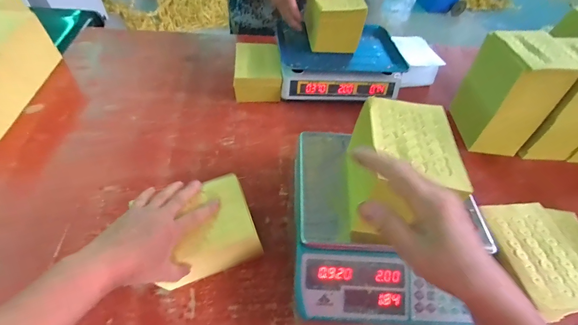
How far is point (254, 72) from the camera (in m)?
0.701
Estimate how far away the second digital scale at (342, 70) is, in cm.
77.8
